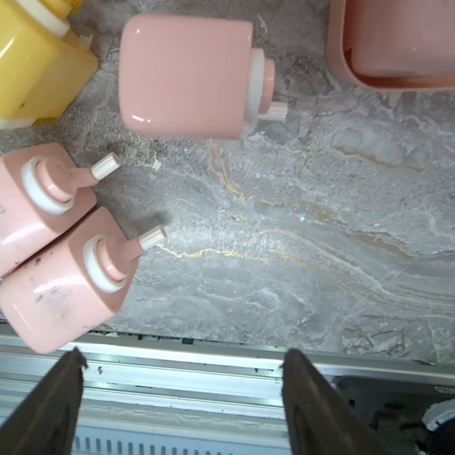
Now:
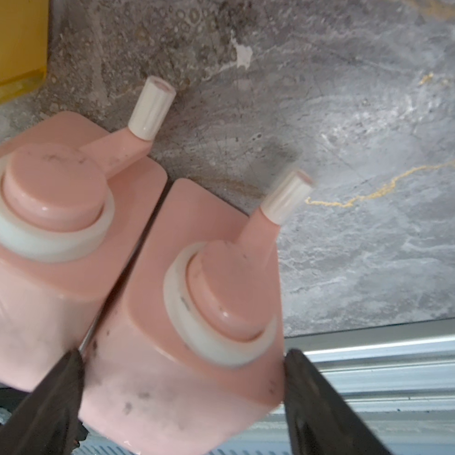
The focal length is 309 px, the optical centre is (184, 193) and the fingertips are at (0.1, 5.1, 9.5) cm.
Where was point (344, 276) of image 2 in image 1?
[166, 297]
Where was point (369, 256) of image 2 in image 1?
[181, 289]
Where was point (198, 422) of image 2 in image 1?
[73, 314]
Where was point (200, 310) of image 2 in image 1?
[99, 260]
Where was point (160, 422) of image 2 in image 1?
[53, 310]
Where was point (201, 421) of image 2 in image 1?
[75, 313]
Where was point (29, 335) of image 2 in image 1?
[10, 240]
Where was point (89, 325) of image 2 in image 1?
[41, 248]
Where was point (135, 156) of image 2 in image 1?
[89, 184]
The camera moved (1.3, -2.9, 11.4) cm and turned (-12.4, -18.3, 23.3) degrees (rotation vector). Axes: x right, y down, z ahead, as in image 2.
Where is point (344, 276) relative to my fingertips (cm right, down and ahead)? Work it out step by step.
Match in image 1: (166, 297)
Lens distortion: small, but non-square pixels can throw off triangulation
Depth ≈ 14.9 cm
Right of the camera ≈ 7.7 cm
Down from the camera ≈ 3.7 cm
Offset = (right, down, depth) - fingertips = (7.7, 3.7, 14.9) - (0.1, 5.1, 9.5) = (7.6, -1.4, 5.4) cm
Is that point where the fingertips would close? no
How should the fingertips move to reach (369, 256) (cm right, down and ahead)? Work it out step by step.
Match in image 1: (181, 289)
Lens distortion: small, but non-square pixels can throw off triangulation
Depth ≈ 14.1 cm
Right of the camera ≈ 8.5 cm
Down from the camera ≈ 2.7 cm
Offset = (right, down, depth) - fingertips = (8.5, 2.7, 14.1) - (0.1, 5.1, 9.5) = (8.4, -2.4, 4.6) cm
Is that point where the fingertips would close? no
